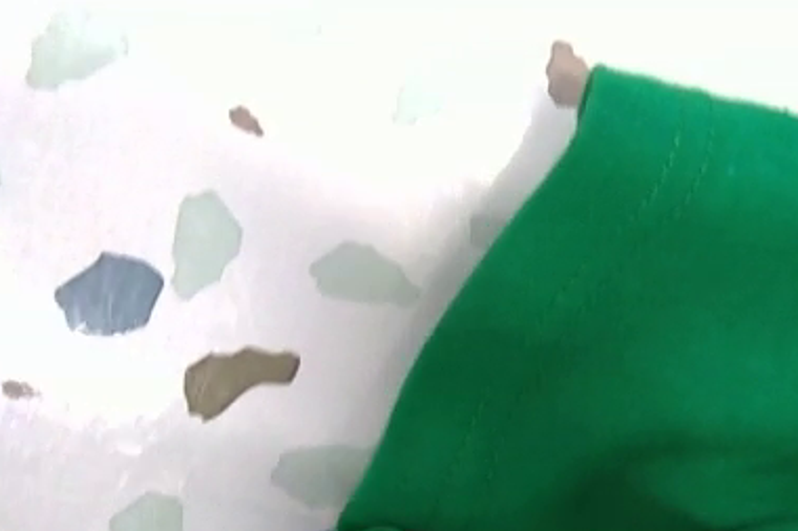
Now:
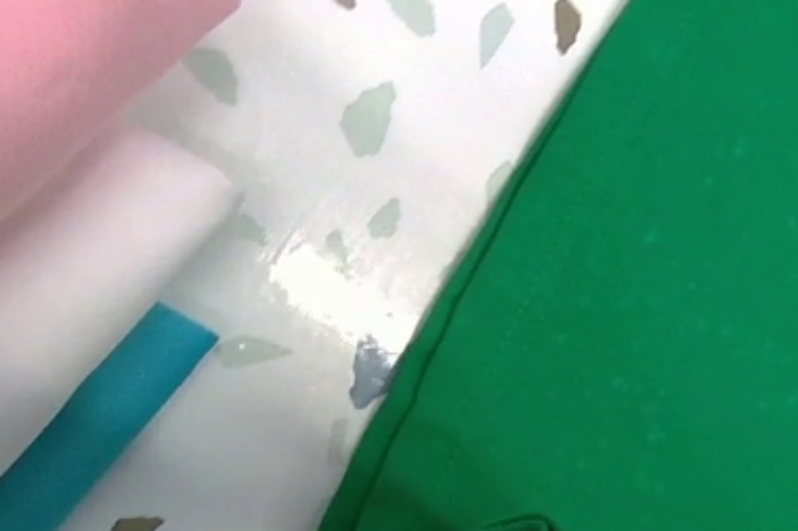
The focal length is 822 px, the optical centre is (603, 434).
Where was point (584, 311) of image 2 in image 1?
out of view
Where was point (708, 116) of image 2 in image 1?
out of view
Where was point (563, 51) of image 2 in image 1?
out of view
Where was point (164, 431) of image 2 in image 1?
out of view
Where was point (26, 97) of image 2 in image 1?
out of view
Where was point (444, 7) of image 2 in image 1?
out of view
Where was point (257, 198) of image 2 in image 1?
out of view
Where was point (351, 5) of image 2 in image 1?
out of view
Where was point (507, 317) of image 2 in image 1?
out of view
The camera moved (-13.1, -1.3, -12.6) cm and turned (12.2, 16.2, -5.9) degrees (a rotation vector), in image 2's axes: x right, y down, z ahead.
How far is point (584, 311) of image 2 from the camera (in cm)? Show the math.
Same point in image 1: out of view, so can't triangulate
Depth ≈ 20.7 cm
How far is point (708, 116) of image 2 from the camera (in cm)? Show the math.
Same point in image 1: out of view, so can't triangulate
Depth ≈ 21.6 cm
